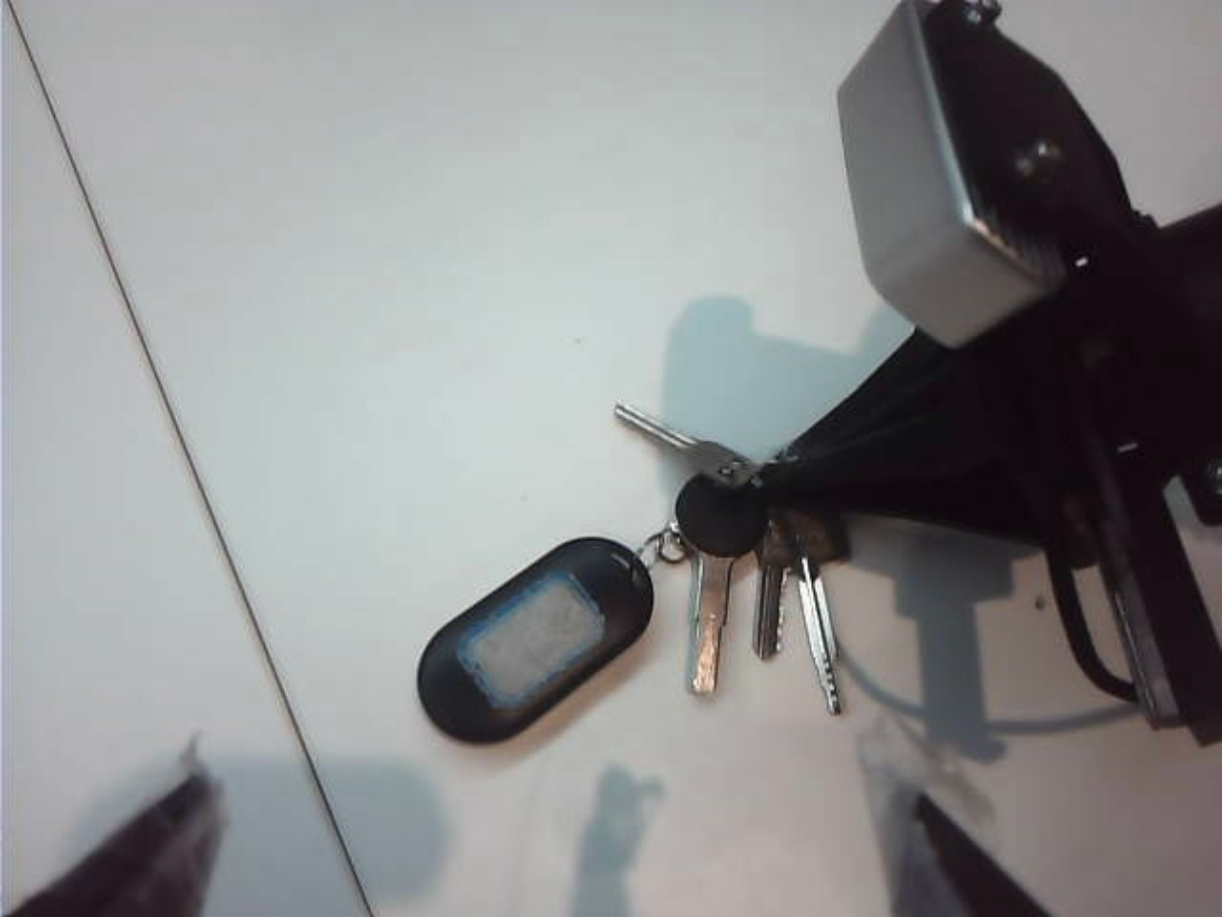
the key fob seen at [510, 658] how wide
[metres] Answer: 0.033 metres
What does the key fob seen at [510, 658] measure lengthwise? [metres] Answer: 0.069 metres
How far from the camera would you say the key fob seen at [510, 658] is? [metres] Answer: 0.225 metres
